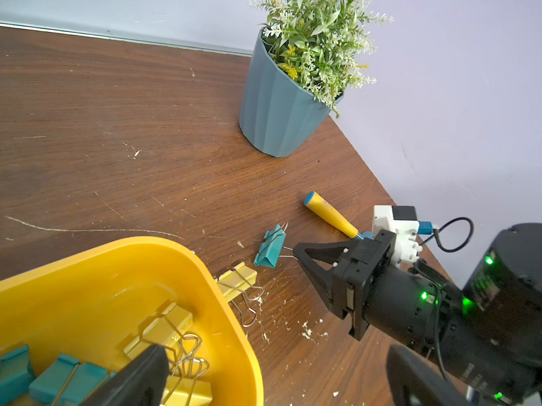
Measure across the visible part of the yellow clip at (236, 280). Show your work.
Physical span ≈ 2.7 cm
Edges: (229, 270), (244, 291)
Span in the image = sqrt((244 - 229)^2 + (291 - 270)^2) = 26 px
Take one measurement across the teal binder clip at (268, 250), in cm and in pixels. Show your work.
Physical span ≈ 6.0 cm
Edges: (263, 265), (279, 225)
Span in the image = sqrt((279 - 263)^2 + (265 - 225)^2) = 43 px
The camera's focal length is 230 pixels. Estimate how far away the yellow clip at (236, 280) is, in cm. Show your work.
Depth = focal length * physical span / span in the image = 230 * 2.7 / 26 = 23.9 cm
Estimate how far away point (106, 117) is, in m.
0.276
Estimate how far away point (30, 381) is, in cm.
15.1
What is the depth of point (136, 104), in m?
0.304
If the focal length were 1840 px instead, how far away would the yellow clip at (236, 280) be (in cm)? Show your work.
Depth = focal length * physical span / span in the image = 1840 * 2.7 / 26 = 191.1 cm
